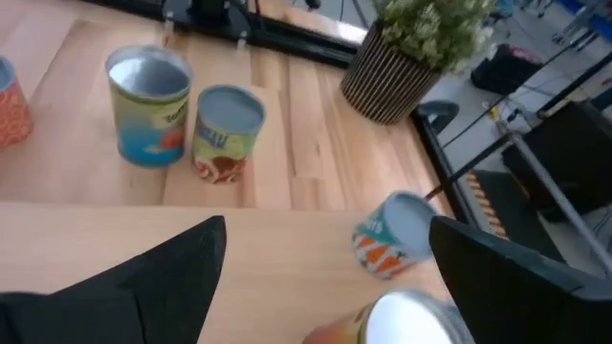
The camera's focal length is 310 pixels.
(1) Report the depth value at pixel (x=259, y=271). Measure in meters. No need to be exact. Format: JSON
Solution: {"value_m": 0.25}
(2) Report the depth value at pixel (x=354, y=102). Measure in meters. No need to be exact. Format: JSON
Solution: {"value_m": 0.50}
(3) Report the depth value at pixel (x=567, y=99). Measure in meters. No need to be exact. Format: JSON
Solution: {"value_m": 2.44}
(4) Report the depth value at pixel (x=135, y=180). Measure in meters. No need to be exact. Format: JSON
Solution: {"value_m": 0.30}
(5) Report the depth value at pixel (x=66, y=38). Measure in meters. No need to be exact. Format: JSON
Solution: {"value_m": 0.37}
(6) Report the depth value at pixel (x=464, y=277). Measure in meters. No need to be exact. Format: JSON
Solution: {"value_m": 0.09}
